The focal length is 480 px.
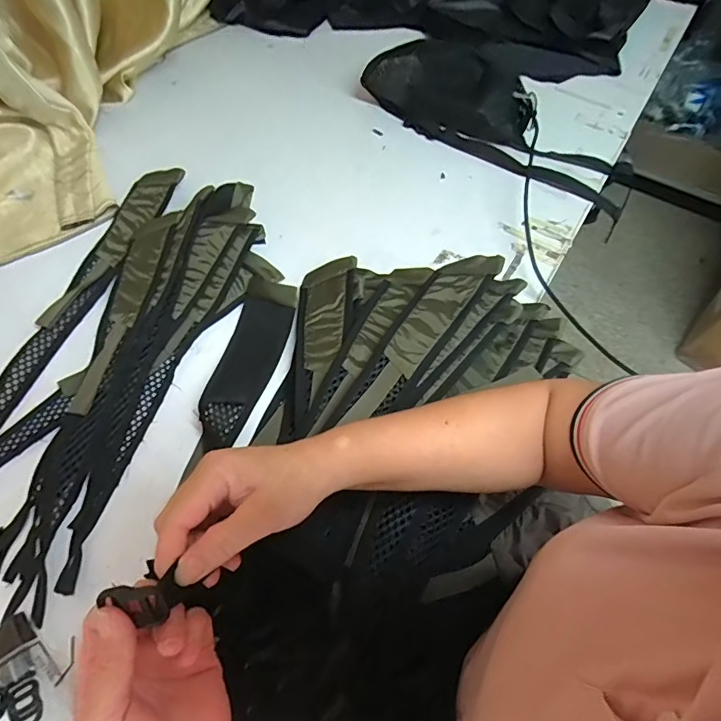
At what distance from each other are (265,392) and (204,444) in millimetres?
92

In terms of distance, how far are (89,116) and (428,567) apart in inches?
32.76

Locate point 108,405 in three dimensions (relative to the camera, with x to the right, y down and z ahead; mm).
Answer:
(-286, 51, 539)

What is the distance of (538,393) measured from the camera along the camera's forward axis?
39.0cm

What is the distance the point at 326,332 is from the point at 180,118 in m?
0.55

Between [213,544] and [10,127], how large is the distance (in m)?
0.78

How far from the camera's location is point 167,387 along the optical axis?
1.870 feet

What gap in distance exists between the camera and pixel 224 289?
625mm

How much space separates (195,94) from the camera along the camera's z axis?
83.4cm

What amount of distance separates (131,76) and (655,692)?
1000 mm

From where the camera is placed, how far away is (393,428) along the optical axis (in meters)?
0.35

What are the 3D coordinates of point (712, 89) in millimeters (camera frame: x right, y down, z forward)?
(1288, -992, 1743)

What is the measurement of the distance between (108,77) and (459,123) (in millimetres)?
584

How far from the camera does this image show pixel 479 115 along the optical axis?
750 mm

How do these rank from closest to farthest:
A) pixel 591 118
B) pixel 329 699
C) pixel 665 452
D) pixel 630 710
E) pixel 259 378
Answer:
pixel 630 710
pixel 665 452
pixel 329 699
pixel 259 378
pixel 591 118

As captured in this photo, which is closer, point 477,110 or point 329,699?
point 329,699

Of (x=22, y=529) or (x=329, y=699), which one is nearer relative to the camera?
(x=329, y=699)

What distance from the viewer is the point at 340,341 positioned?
555 mm

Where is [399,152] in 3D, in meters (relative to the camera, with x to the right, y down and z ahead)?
(0.063, -0.340, 0.778)

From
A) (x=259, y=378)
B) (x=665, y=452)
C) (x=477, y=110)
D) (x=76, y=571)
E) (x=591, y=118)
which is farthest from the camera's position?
(x=591, y=118)

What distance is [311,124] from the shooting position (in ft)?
2.63

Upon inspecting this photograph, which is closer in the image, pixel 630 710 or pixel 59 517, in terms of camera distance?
pixel 630 710

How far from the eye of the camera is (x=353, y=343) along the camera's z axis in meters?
0.55
